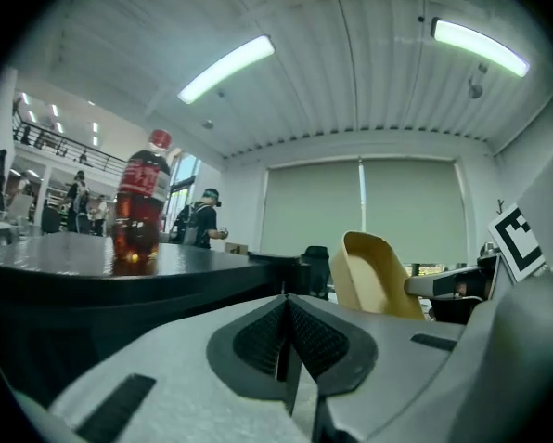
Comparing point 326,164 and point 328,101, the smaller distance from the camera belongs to point 328,101.
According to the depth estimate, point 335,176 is 2.15 m from the camera.
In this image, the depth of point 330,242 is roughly 2.01 m.
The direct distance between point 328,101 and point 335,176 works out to 1.14 m.
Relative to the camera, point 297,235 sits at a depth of 2.29 m.
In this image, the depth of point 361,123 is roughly 1.65 m.
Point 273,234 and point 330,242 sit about 1.01 m from each other.
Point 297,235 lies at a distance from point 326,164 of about 1.32 m.
